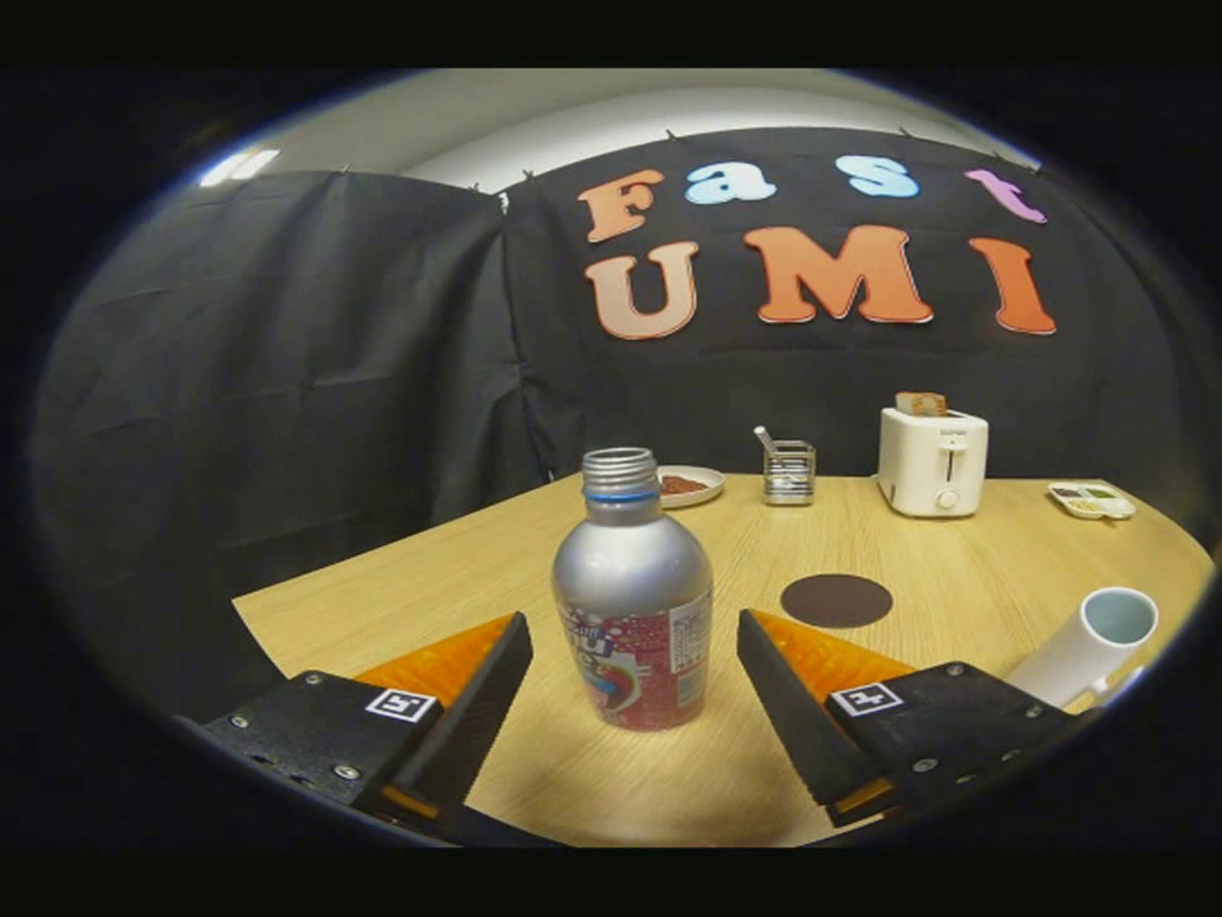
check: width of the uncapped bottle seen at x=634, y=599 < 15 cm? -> Yep
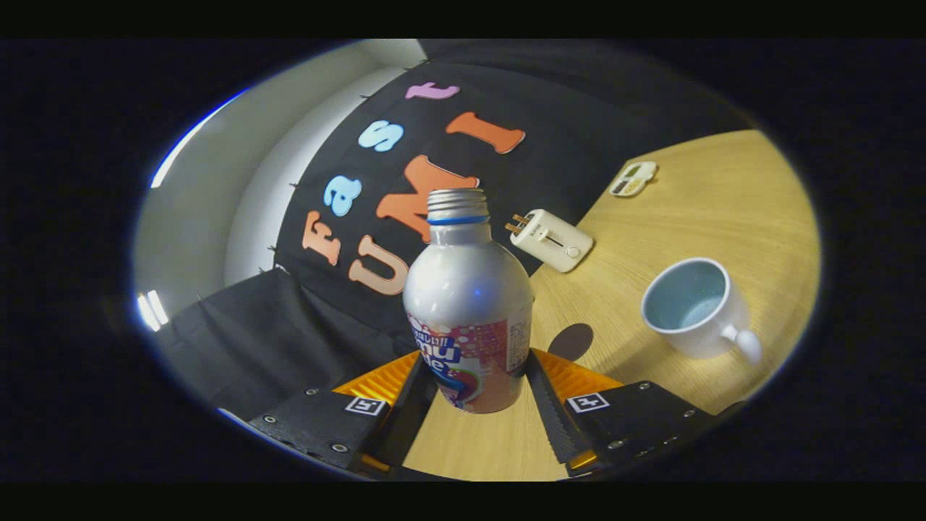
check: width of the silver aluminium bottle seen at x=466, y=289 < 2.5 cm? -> Nope
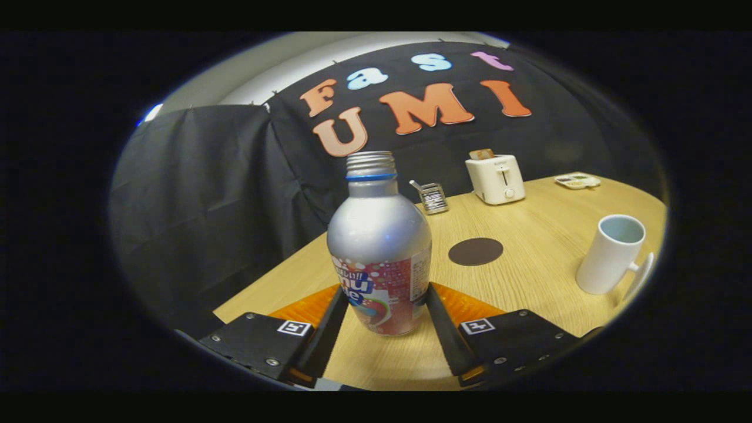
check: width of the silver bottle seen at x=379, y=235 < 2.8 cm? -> Nope
